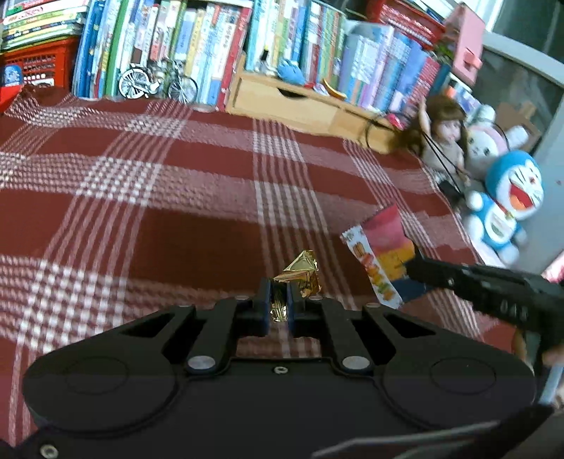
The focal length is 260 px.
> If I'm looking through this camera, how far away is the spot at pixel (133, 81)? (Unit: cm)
41.6
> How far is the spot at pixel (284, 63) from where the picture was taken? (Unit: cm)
50.4
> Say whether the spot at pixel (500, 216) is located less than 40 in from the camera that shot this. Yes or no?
Yes.
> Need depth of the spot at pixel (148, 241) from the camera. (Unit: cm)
21.1
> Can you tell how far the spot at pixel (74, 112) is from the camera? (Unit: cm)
31.7
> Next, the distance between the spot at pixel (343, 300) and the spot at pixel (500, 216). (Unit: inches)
18.6
